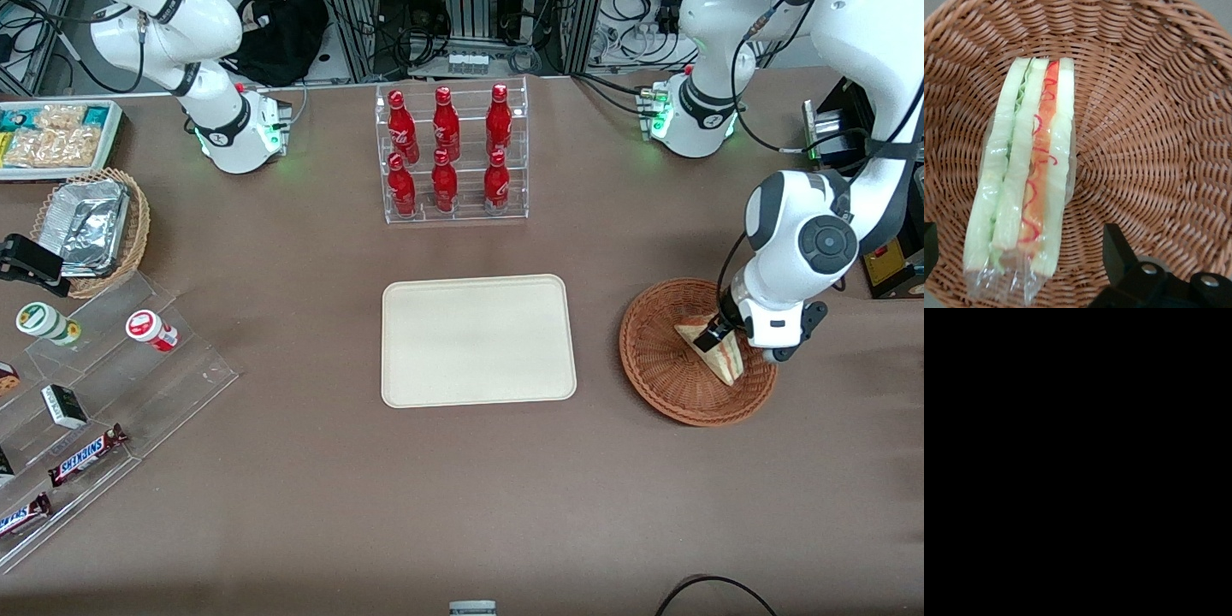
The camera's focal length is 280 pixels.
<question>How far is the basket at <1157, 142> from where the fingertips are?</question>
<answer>5.5 inches</answer>
